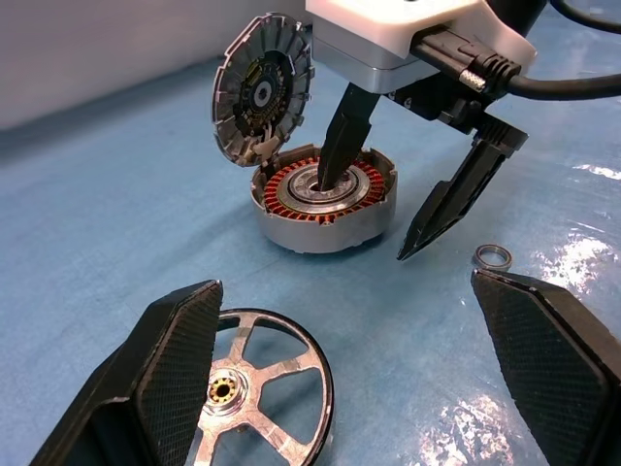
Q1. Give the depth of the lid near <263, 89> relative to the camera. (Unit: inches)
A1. It's about 8.5 in away.

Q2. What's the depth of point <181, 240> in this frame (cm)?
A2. It's roughly 23.3 cm from the lens.

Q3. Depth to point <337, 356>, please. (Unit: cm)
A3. 17.2 cm from the camera.

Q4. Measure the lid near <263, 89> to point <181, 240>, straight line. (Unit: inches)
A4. approx 4.0 in

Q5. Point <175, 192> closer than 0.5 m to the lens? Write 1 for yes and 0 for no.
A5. 1

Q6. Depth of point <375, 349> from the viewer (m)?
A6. Depth: 0.173 m.

